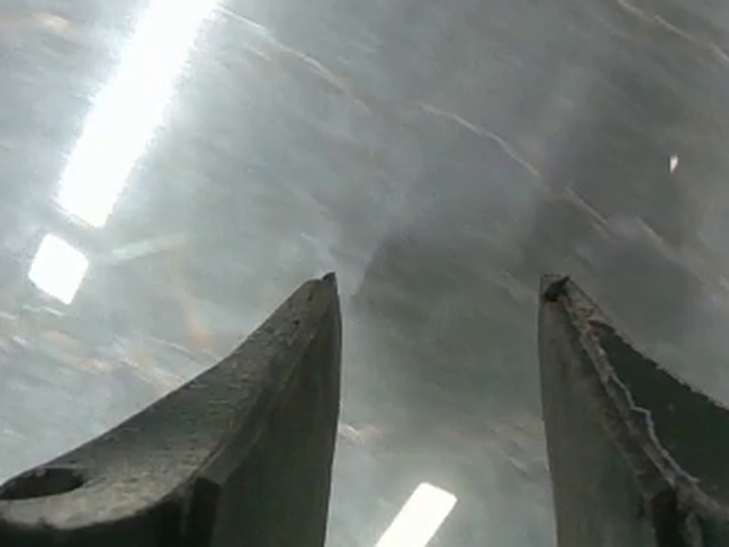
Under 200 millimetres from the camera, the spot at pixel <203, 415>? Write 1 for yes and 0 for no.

1

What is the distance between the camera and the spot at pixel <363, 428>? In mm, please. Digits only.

172

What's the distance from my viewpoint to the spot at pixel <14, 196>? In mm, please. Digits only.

173

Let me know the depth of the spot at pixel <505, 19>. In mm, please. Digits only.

152

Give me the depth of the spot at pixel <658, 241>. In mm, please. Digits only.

156

